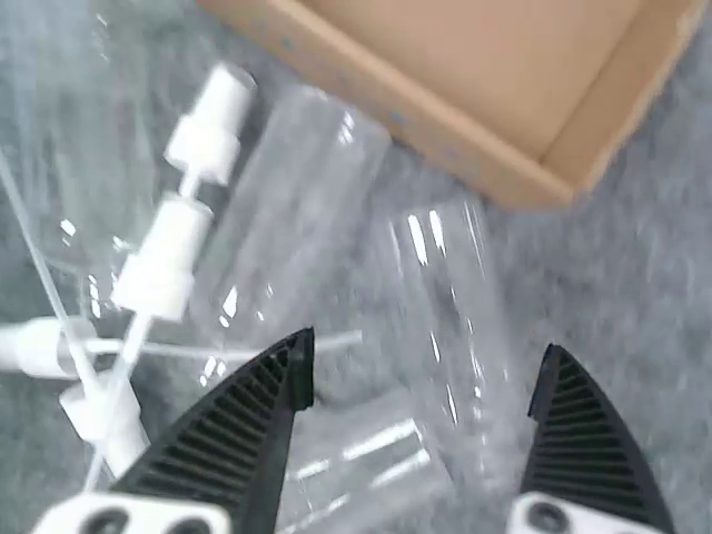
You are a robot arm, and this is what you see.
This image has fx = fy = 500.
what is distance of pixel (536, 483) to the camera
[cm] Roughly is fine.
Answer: 8
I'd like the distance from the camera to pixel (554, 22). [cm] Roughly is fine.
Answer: 21
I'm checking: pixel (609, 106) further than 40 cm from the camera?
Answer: nope
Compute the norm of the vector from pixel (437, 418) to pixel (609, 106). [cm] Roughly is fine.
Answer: 14
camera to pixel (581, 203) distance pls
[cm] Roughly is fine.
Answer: 21
